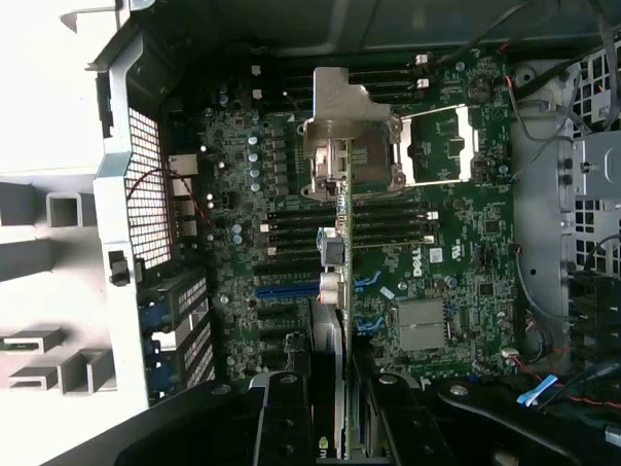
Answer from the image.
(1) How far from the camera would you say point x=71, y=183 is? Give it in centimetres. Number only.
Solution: 37.8
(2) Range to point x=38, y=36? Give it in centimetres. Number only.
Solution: 37.1
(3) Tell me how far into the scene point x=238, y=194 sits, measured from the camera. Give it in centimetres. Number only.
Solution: 36.7
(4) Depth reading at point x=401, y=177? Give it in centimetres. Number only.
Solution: 36.3
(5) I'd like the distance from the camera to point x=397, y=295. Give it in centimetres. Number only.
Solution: 37.7
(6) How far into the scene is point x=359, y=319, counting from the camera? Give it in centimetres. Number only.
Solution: 37.8
